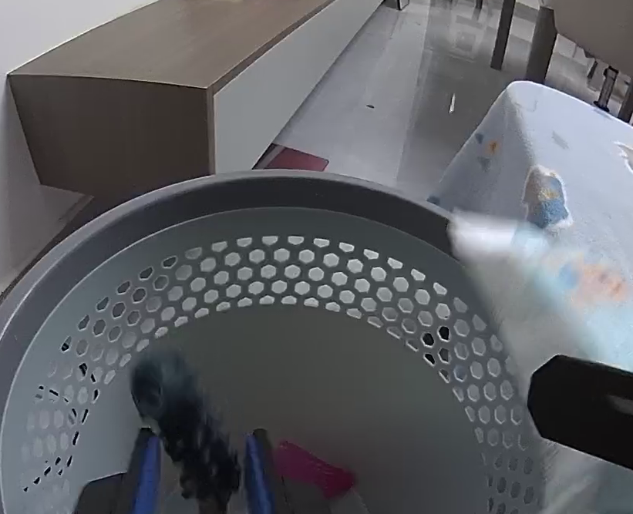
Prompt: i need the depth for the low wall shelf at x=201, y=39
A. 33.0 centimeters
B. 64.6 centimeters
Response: B. 64.6 centimeters

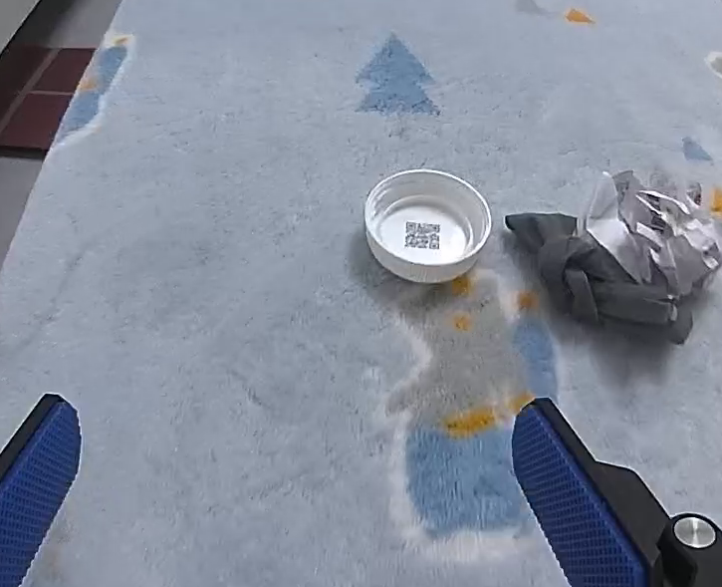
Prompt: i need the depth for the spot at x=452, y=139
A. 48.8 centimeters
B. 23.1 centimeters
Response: B. 23.1 centimeters

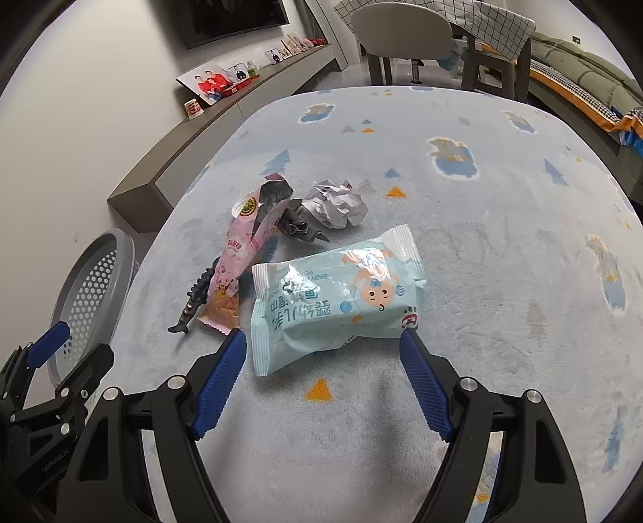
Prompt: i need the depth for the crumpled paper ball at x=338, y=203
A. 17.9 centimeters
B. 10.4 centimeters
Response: A. 17.9 centimeters

